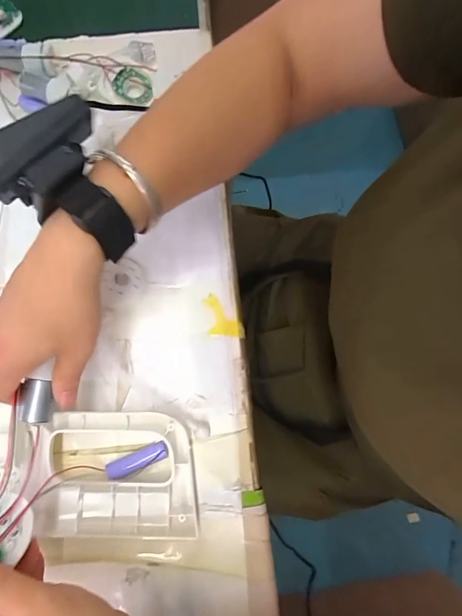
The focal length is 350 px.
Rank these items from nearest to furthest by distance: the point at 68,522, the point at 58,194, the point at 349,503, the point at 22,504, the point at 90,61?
the point at 58,194, the point at 22,504, the point at 68,522, the point at 90,61, the point at 349,503

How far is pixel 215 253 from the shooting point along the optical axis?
1.092 ft

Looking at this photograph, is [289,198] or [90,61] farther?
[289,198]

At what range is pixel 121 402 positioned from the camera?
28.3 cm

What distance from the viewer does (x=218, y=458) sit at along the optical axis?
28.7 centimetres

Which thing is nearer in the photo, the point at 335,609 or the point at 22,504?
the point at 22,504

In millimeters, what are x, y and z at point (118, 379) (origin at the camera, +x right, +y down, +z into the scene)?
(-101, 63, 287)

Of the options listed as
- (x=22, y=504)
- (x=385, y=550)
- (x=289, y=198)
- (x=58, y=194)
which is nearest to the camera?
(x=58, y=194)

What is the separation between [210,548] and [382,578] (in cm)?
80.9

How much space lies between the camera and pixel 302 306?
0.389m

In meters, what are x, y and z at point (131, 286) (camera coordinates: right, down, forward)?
(-0.092, -0.018, 0.297)

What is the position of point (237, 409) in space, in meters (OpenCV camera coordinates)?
(0.000, 0.087, 0.299)

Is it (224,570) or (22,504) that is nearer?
(22,504)

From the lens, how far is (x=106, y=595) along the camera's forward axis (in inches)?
9.72

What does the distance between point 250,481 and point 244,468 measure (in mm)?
11

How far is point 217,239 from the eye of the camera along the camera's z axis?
334 millimetres

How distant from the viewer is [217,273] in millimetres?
330

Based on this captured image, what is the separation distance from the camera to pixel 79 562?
24.9 centimetres

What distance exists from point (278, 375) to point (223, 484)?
14.0 centimetres

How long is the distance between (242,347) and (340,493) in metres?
0.277

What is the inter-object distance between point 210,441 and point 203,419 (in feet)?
0.059

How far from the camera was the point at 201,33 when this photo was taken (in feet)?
1.265

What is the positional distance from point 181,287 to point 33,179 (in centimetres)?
16.7
